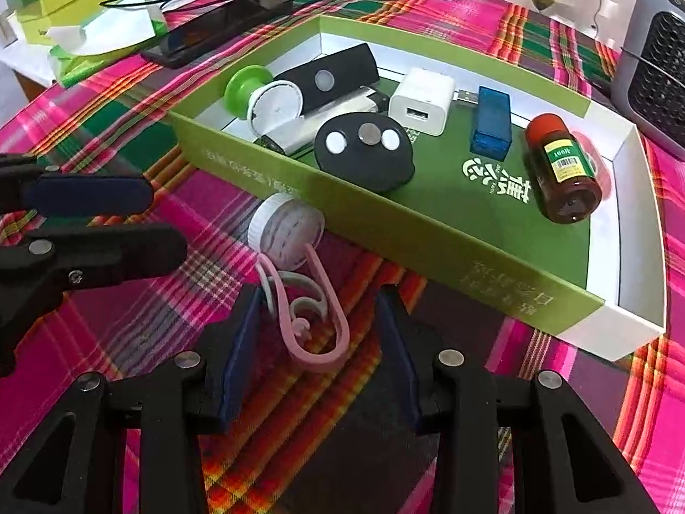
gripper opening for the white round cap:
0.023 metres
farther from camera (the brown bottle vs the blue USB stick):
the blue USB stick
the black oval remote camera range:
0.151 metres
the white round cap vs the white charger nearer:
the white round cap
